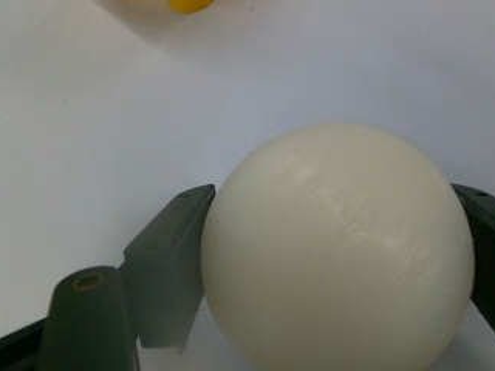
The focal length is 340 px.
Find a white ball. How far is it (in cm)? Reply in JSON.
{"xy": [337, 248], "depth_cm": 6.5}
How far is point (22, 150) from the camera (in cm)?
15.8
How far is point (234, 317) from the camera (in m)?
0.07
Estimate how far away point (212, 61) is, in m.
0.16
